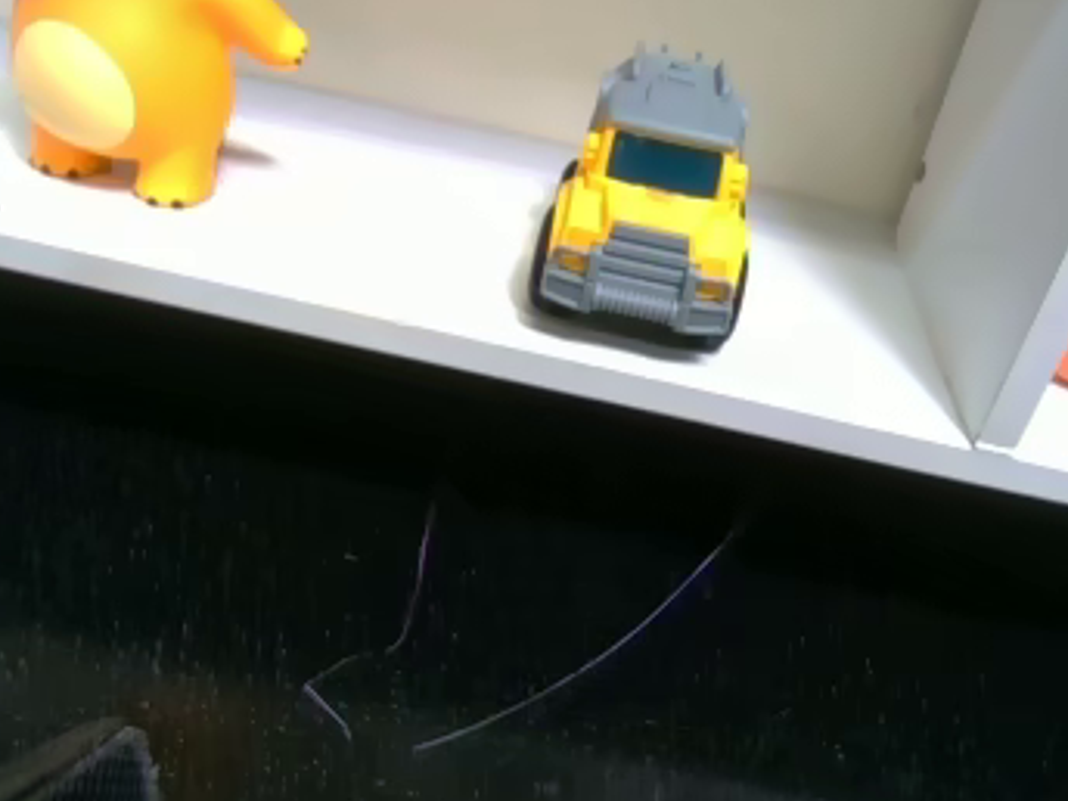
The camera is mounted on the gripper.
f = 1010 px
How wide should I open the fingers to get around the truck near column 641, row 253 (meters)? Best guess: 0.051 m.
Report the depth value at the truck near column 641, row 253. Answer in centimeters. 27.0 cm, roughly.
